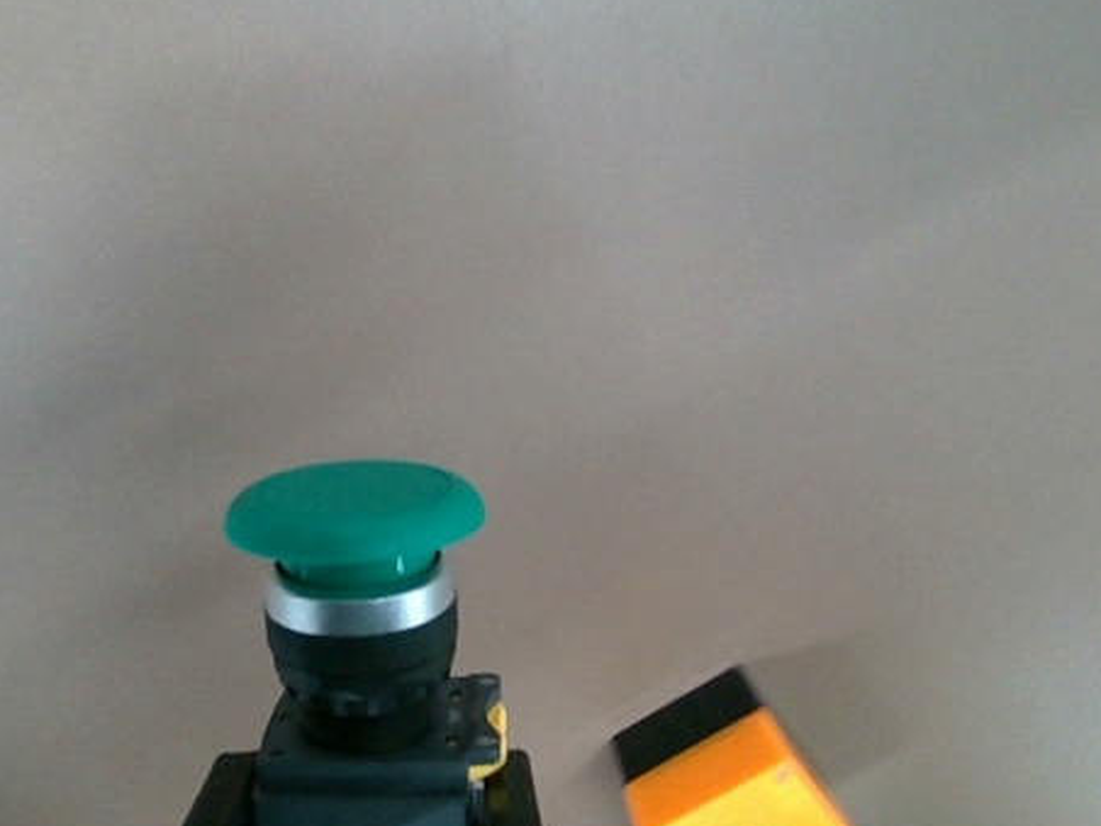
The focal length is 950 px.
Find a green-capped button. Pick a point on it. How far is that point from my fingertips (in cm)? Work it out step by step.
Where the fingertips would meet: pixel (370, 800), depth ≈ 16.4 cm
Green-capped button: pixel (354, 527), depth ≈ 14.0 cm
Ahead = object depth − fingertip depth = 14.0 − 16.4 = -2.4 cm
Right of the fingertips ≈ -0.1 cm
Down from the fingertips ≈ -4.9 cm
Total distance = √(ahead² + right² + down²) = √((-2.4)² + (-0.1)² + (-4.9)²) = 5.5 cm
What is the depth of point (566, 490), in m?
0.393
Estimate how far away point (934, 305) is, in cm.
36.1
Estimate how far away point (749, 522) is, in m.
0.402
